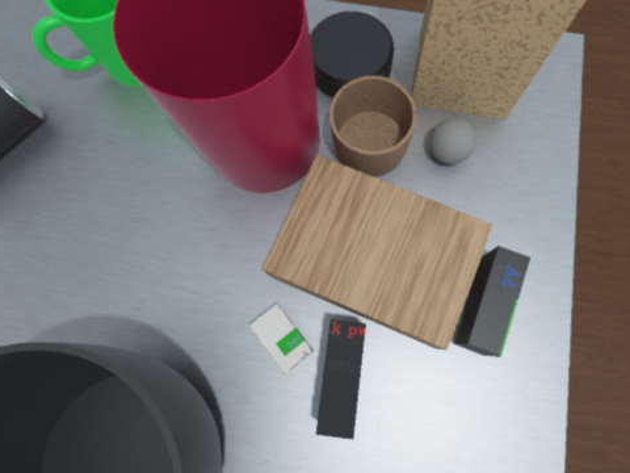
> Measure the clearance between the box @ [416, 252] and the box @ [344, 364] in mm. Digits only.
6
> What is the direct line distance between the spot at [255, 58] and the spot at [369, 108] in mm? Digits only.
116
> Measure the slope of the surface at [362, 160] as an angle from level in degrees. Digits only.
89
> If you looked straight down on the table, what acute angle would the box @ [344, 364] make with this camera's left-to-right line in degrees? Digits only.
82
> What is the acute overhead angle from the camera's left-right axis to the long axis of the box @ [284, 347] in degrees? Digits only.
52
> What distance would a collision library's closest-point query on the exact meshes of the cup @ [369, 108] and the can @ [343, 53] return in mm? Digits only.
10
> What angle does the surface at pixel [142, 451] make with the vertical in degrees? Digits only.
90
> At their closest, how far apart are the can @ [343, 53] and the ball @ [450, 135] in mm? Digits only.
71
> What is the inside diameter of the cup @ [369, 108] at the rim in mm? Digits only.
69
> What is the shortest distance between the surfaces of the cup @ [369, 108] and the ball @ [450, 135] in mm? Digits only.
18
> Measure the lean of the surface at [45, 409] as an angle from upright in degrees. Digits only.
19
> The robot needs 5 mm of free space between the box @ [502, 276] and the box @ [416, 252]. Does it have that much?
Yep.
